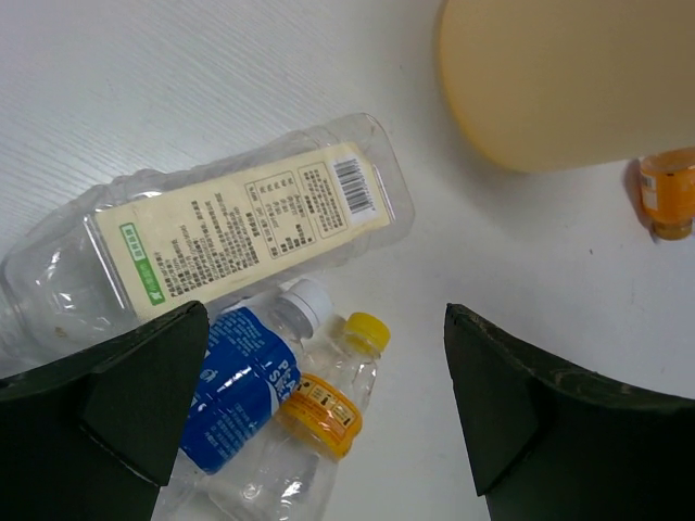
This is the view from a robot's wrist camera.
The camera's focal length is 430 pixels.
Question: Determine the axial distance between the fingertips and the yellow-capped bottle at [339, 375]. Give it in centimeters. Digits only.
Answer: 5.4

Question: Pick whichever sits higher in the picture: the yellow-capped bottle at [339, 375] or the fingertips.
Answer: the fingertips

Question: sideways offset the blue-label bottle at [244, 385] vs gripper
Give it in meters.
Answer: 0.042 left

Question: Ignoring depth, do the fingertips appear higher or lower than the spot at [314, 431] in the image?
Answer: higher

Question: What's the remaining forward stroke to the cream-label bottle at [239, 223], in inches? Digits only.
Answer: 2.2

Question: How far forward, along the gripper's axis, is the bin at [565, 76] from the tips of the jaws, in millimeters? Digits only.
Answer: 210

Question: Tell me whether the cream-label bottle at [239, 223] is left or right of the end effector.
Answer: left

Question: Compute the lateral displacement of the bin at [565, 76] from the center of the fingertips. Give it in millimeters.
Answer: 163 right

